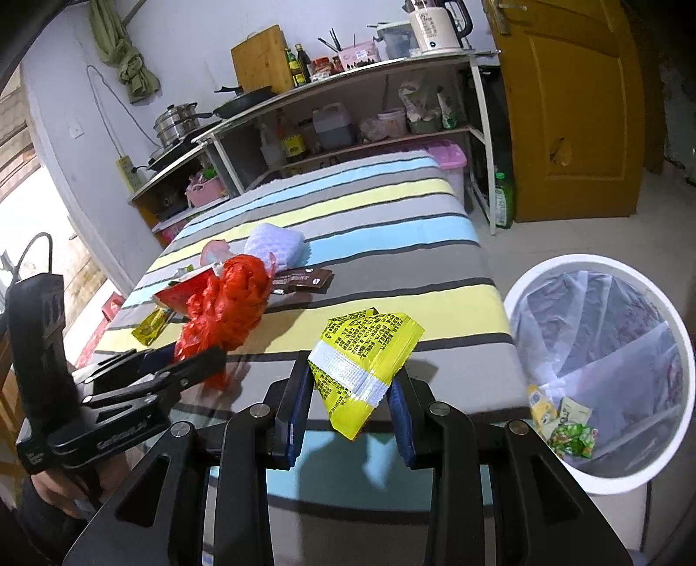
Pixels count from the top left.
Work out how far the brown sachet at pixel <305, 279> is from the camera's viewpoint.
Relative to the camera, the brown sachet at pixel <305, 279> sits at a depth of 233 millimeters.
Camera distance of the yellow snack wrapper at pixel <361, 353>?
The yellow snack wrapper at pixel <361, 353> has a depth from the camera of 99 millimeters.
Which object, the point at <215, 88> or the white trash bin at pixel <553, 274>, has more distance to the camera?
Of the point at <215, 88> and the white trash bin at pixel <553, 274>, the more distant from the viewpoint is the point at <215, 88>.
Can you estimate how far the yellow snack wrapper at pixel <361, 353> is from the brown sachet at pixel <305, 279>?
The distance separating the brown sachet at pixel <305, 279> and the yellow snack wrapper at pixel <361, 353> is roughly 145 millimeters.
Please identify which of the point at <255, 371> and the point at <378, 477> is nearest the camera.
The point at <255, 371> and the point at <378, 477> differ in depth, and the closer of them is the point at <378, 477>.
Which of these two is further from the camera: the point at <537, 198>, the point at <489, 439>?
Between the point at <537, 198> and the point at <489, 439>, the one lying at greater depth is the point at <537, 198>.
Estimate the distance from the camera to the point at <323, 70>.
The point at <323, 70> has a depth from the camera of 834 millimeters.
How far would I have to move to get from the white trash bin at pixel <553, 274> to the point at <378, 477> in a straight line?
The point at <378, 477> lies at a distance from the white trash bin at pixel <553, 274> of about 253 millimeters.
